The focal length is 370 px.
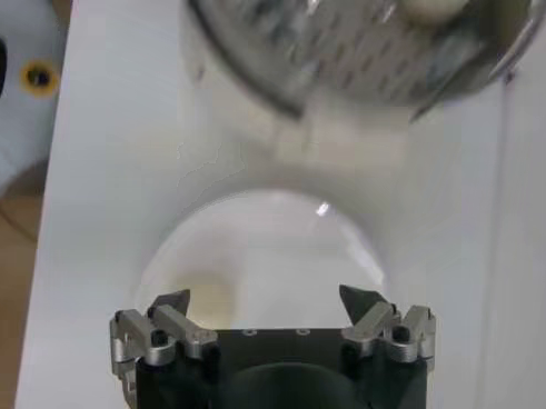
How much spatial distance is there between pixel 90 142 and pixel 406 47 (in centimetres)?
33.7

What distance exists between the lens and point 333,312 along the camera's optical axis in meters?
0.457

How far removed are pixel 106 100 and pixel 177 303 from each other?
1.002 feet

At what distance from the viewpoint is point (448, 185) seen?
51.0 cm

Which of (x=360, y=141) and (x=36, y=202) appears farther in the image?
(x=36, y=202)

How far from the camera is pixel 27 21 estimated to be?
845 mm

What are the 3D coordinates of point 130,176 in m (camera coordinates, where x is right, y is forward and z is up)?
(-0.161, 0.408, 0.032)

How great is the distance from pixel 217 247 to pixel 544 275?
0.457m

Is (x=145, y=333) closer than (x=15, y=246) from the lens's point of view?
Yes

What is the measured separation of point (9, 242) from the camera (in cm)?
109.2

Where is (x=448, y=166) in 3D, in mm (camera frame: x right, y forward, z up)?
(236, 511, 52)

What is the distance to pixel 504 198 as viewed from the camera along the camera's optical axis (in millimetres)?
525

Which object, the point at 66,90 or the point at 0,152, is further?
the point at 0,152

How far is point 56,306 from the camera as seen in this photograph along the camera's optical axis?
1.256ft

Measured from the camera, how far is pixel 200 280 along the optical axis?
0.417 m

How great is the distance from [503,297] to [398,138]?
0.369 m

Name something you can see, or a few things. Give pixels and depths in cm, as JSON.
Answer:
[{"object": "bun", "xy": [206, 301], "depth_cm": 41.8}]

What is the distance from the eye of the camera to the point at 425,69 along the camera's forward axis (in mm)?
348
